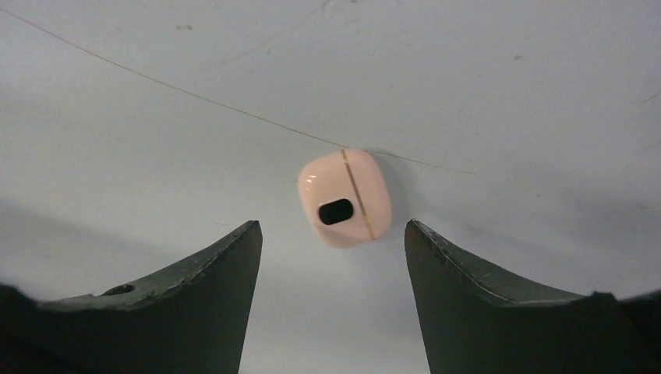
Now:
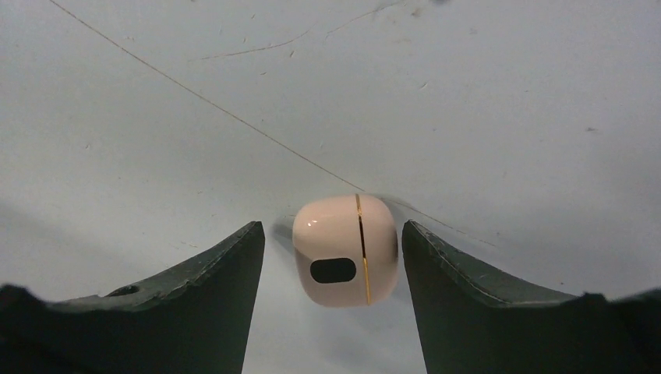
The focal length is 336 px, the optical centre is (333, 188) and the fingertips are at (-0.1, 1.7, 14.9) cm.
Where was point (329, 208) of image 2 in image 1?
[321, 163]
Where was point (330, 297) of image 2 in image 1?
[341, 238]
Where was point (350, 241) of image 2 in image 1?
[343, 184]
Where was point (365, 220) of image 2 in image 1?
[351, 166]
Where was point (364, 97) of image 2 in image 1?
[331, 71]
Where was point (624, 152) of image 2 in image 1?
[552, 69]
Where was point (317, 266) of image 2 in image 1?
[323, 210]
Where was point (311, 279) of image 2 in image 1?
[320, 223]
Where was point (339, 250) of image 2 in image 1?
[337, 193]
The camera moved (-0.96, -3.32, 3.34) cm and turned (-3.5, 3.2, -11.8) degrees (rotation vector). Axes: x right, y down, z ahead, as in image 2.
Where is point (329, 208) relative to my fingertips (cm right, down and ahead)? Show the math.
Same point in image 1: (321, 163)
Lens distortion: small
With the camera's turn undone = (321, 163) rotated by (3.5, -3.2, 11.8) degrees = (310, 138)
Parallax in y = 138 - 208 = -70 px
Pixels from centre = 138 - 188 = -50 px
Depth = (focal length * move down - pixels from centre * move ahead) / parallax = (336 * (-3.32) - (-50) * 3.34) / (-70) = (-1115.52 - (-167)) / (-70) = -948.52 / (-70) = 13.6 cm
Right of the camera = (x - centre x) * depth / focal length = (329 - 333) * 13.6 / 336 = -0.2 cm
Down from the camera = (y - centre y) * depth / focal length = (208 - 188) * 13.6 / 336 = 0.8 cm
Offset = (right, down, depth) - fingertips = (-0.2, 0.8, 13.6) - (-0.1, 1.7, 14.9) = (-0.1, -0.9, -1.3) cm
If I closed now, would that point be between the fingertips? maybe
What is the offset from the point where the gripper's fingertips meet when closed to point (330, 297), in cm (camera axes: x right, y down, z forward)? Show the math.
Same point in image 1: (341, 238)
Lens distortion: small
With the camera's turn undone = (341, 238) rotated by (3.5, -3.2, 11.8) degrees = (314, 216)
Parallax in y = 216 - 297 = -81 px
Pixels from centre = 216 - 188 = 28 px
Depth = (focal length * move down - pixels from centre * move ahead) / parallax = (336 * (-3.32) - 28 * 3.34) / (-81) = (-1115.52 - 93.52) / (-81) = -1209.04 / (-81) = 14.9 cm
Right of the camera = (x - centre x) * depth / focal length = (330 - 333) * 14.9 / 336 = -0.1 cm
Down from the camera = (y - centre y) * depth / focal length = (297 - 188) * 14.9 / 336 = 4.8 cm
Offset = (right, down, depth) - fingertips = (-0.1, 4.8, 14.9) - (-0.1, 1.7, 14.9) = (0.0, 3.1, 0.0) cm
If I closed now, would that point be between the fingertips? no
